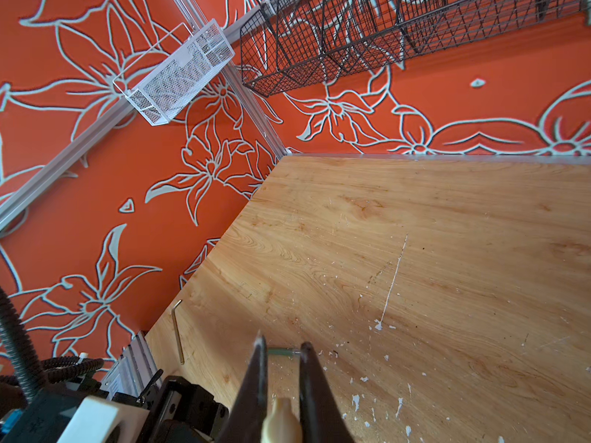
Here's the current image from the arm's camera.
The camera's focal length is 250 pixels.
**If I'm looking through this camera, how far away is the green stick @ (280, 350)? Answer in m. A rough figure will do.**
0.47 m

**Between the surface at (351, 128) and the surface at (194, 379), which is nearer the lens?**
the surface at (194, 379)

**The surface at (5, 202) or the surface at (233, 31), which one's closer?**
the surface at (5, 202)

